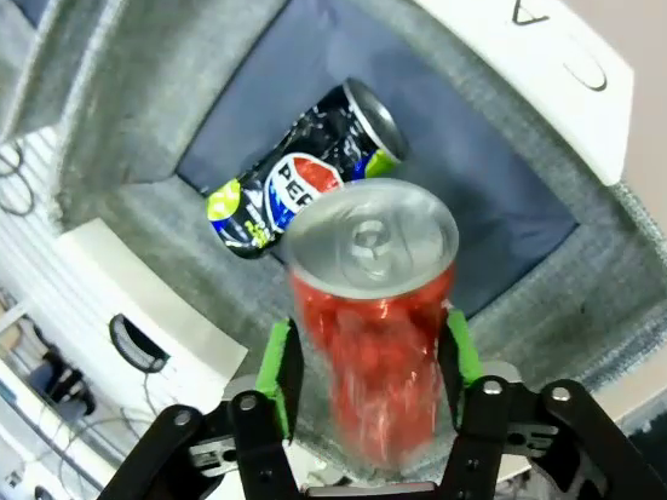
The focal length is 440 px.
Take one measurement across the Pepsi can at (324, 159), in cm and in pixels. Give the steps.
Physical size ≈ 11.6 cm
Endpoints: (224, 242), (386, 109)
Apparent size = √((386 − 224)² + (242 − 109)²) = 210 px
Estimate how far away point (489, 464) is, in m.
0.080
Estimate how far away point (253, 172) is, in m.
0.228
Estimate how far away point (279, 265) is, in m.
0.289
